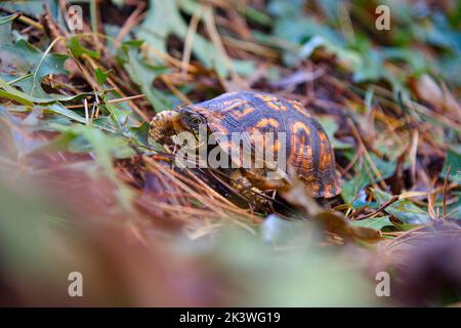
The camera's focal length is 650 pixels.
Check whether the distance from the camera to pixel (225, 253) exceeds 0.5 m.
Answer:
no
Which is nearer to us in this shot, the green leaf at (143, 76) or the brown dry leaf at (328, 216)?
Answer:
the brown dry leaf
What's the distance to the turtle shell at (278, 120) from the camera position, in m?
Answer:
0.537 m
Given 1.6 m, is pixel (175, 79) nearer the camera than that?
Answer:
yes
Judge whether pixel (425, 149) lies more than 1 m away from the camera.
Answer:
no
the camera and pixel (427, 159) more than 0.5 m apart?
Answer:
yes
